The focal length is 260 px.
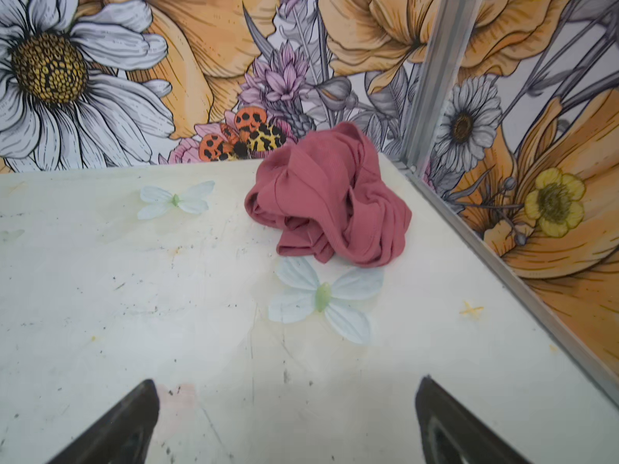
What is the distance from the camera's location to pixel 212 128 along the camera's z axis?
43.4 cm

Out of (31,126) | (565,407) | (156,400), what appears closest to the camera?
(156,400)

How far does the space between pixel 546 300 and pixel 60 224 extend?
563 millimetres

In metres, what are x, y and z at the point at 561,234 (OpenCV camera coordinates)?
(0.251, 0.003, 0.286)

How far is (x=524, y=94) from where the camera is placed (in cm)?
32.2

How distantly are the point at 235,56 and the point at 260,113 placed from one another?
0.082 meters

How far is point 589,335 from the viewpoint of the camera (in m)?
0.264

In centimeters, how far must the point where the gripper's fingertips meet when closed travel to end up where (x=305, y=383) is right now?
9.4

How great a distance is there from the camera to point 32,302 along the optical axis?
20.6 centimetres

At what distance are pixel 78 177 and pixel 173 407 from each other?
0.399m

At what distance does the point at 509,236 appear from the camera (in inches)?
13.53

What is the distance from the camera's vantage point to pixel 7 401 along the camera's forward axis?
0.488 ft

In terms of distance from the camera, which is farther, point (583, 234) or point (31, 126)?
point (31, 126)

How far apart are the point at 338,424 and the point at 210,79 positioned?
0.439 metres

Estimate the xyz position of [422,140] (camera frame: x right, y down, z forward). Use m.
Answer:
(0.193, -0.146, 0.480)

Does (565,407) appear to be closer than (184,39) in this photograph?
Yes

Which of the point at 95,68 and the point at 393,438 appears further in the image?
the point at 95,68

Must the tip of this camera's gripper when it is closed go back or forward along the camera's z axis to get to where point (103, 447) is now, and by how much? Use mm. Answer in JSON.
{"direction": "back", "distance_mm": 33}

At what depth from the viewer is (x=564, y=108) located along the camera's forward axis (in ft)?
0.926

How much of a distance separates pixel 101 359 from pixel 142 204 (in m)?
0.209

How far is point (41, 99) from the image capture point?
366 mm

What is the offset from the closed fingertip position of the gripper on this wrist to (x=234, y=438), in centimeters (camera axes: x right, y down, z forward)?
(-3.5, 6.1, 5.5)

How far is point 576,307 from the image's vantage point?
274 mm

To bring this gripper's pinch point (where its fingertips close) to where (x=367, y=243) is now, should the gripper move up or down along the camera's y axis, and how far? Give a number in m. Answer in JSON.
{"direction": "up", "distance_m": 0.045}

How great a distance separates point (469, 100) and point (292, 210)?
0.340 metres

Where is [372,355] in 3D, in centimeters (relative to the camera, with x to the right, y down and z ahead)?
(4.6, 8.6, 19.3)

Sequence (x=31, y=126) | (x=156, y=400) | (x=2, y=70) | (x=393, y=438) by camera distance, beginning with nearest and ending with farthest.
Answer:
(x=156, y=400) → (x=393, y=438) → (x=2, y=70) → (x=31, y=126)
